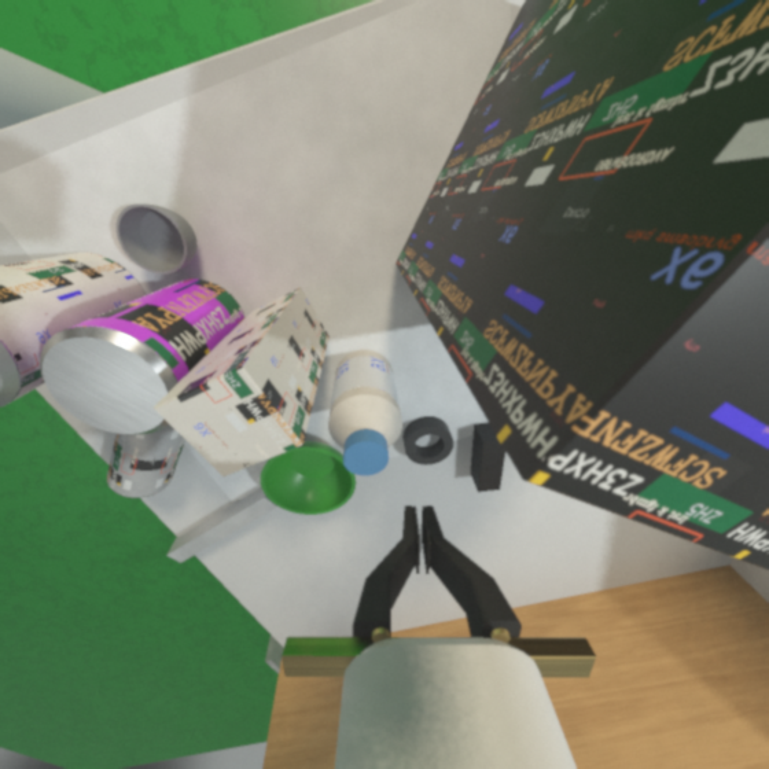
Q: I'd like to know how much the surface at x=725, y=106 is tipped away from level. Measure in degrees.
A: Approx. 90°
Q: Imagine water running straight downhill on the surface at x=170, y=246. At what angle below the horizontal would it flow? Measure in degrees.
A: Approx. 0°
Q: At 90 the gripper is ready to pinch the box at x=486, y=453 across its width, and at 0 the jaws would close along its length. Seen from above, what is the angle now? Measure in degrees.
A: Approx. 85°
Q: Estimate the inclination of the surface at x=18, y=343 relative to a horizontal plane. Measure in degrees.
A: Approx. 90°
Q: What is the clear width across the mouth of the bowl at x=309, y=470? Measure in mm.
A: Approx. 89 millimeters
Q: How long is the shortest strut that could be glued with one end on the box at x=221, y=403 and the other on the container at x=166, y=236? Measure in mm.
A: Approx. 54 millimeters
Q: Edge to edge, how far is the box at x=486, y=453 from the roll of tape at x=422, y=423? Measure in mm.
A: Approx. 26 millimeters
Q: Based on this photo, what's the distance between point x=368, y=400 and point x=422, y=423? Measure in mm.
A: Approx. 120 millimeters
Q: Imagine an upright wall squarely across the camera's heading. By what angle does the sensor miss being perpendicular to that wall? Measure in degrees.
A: Approx. 30°
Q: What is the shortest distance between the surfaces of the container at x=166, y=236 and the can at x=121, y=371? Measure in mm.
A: Approx. 8 millimeters
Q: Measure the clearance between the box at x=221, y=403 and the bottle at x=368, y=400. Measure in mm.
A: Approx. 24 millimeters
